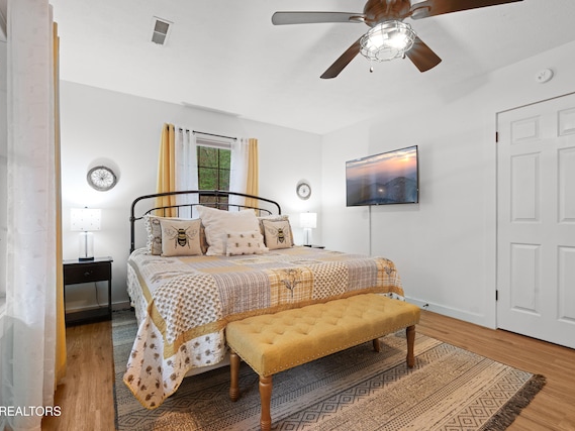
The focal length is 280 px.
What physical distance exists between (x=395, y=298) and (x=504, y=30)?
2.33 m

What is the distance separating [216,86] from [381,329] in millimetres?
2928

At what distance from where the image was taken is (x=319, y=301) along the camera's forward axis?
6.88ft

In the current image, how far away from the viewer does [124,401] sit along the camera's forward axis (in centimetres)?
168

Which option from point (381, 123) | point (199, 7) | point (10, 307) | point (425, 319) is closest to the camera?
point (10, 307)

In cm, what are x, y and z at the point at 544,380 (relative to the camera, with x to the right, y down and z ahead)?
(173, 111, 186)

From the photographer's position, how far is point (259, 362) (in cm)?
138

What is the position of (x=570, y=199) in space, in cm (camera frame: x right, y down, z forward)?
(241, -14, 235)

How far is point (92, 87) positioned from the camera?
3.24 meters

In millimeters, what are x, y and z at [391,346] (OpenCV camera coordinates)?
(894, 1125, 2395)

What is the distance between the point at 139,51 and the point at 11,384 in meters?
2.54

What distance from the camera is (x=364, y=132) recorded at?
14.0ft

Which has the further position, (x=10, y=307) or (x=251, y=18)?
(x=251, y=18)

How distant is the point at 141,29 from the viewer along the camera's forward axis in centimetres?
222

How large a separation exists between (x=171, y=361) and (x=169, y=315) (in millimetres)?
243

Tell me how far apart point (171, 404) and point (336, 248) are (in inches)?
137

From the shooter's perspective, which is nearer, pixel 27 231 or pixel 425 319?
pixel 27 231

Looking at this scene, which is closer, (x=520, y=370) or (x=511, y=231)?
(x=520, y=370)

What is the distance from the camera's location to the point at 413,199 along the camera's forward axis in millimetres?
3435

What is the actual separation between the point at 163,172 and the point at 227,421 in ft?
9.40

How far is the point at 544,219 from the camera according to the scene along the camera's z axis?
248cm

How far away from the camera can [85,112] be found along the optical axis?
127 inches

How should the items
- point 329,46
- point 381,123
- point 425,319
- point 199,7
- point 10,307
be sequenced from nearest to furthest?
point 10,307 < point 199,7 < point 329,46 < point 425,319 < point 381,123
